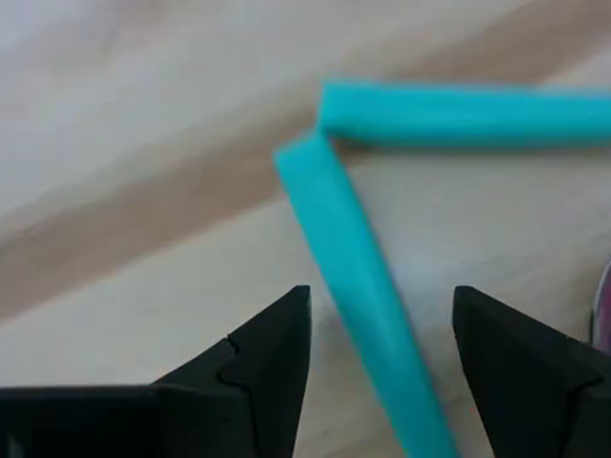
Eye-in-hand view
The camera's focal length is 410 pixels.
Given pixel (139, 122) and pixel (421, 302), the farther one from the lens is pixel (139, 122).
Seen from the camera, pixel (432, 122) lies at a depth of 12.4 cm.
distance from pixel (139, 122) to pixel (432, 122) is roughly 11.4 cm
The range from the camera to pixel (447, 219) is 12.1 cm.
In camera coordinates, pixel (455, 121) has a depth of 12.2 cm.
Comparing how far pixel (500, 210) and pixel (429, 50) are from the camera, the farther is pixel (429, 50).
